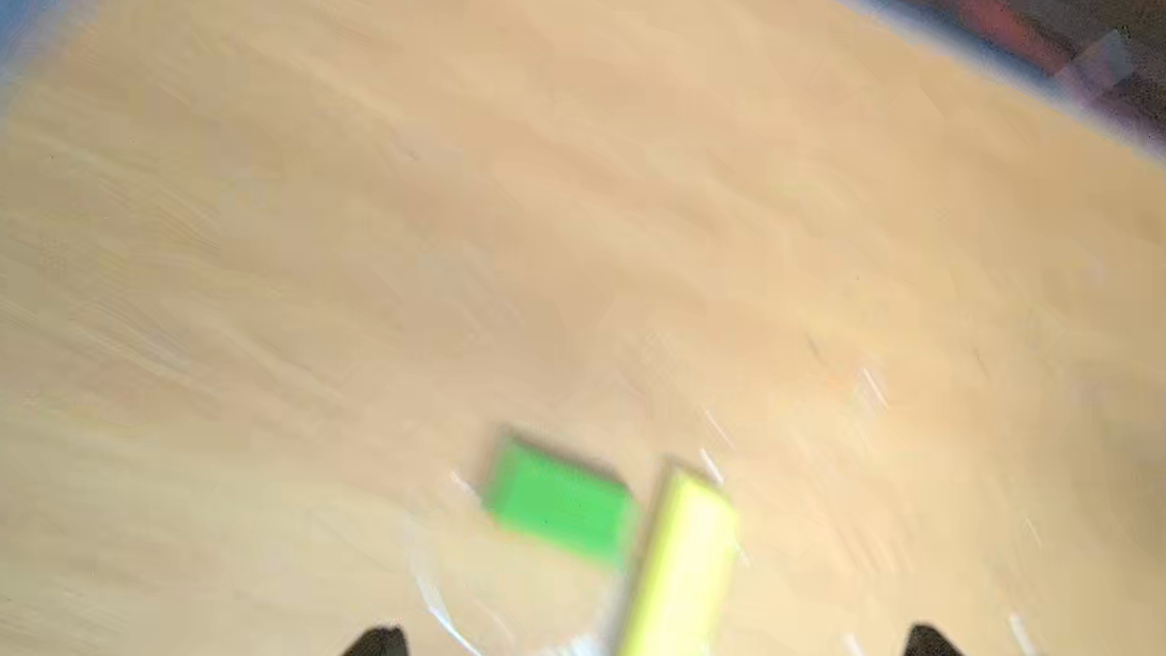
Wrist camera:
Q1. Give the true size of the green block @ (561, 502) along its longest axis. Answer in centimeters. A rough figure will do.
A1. Probably 6 centimeters.

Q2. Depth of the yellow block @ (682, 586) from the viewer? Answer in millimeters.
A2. Maybe 283 millimeters.

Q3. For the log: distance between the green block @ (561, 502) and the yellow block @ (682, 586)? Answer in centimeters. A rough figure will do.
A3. 6 centimeters

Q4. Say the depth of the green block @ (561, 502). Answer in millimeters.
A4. 278 millimeters.

